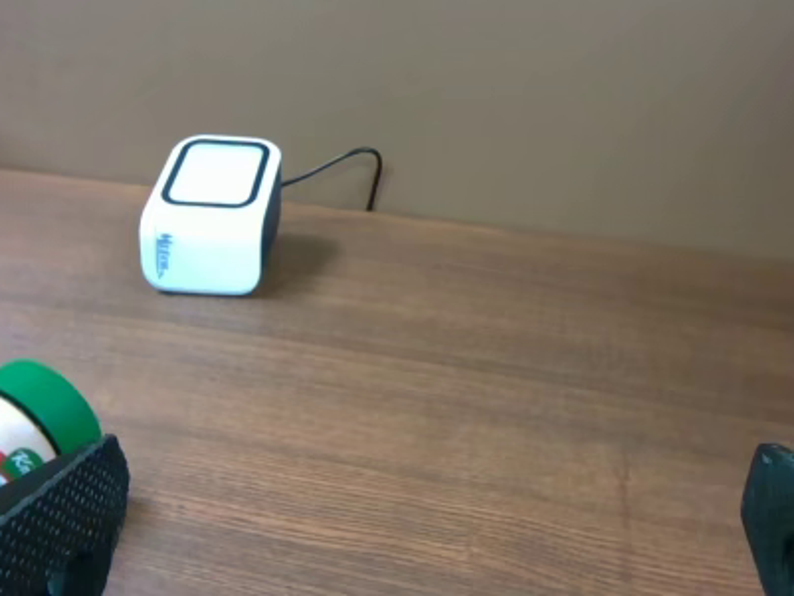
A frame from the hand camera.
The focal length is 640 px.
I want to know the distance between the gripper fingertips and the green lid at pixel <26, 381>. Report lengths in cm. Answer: 26.7 cm.
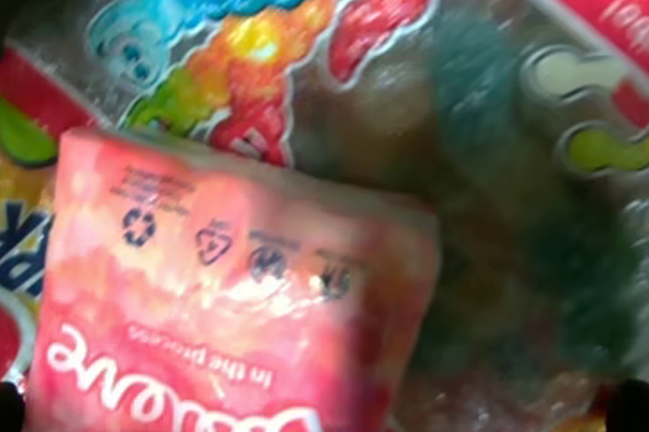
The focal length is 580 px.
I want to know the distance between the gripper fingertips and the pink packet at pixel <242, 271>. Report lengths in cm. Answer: 3.4 cm.
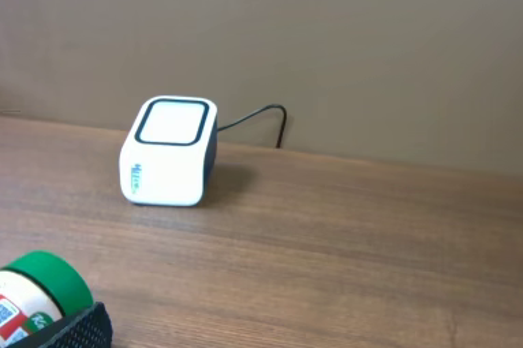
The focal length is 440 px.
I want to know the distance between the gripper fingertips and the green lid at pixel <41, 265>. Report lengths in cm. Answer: 26.7 cm.
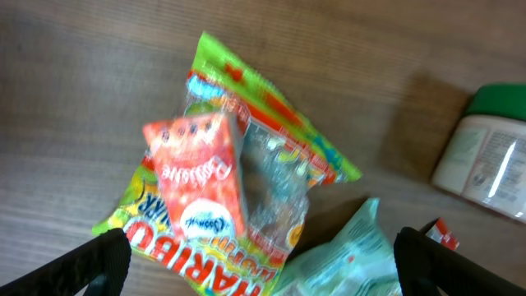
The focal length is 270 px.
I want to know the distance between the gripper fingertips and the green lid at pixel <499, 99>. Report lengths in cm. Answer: 19.4 cm.
